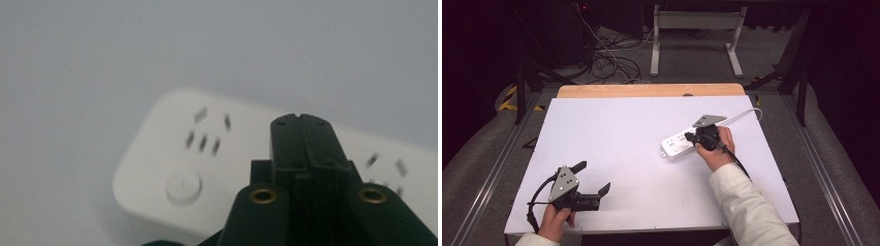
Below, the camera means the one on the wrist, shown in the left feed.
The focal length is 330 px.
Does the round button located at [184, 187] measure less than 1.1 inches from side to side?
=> yes
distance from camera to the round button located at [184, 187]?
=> roughly 5.1 inches
